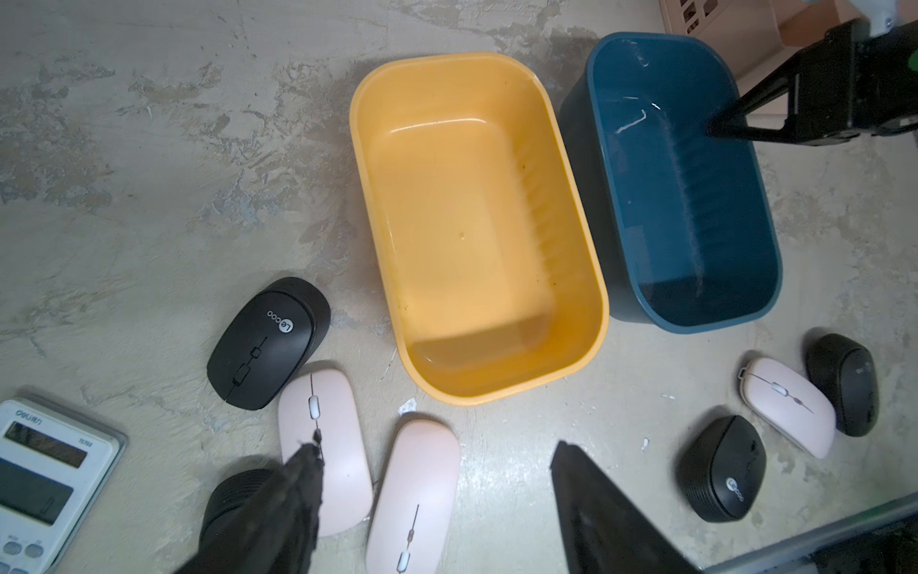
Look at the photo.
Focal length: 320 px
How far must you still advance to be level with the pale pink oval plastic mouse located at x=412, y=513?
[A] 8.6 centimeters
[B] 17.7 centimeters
A
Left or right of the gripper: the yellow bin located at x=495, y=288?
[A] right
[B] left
A
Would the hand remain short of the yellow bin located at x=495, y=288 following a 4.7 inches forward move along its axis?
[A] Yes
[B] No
A
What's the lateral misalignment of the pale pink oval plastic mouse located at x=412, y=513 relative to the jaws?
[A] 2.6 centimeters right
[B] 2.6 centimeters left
B
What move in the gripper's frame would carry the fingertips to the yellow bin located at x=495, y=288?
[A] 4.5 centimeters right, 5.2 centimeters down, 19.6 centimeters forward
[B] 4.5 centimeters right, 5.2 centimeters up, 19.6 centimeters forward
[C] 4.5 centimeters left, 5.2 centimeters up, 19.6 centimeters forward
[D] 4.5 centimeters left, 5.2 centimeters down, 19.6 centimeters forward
A
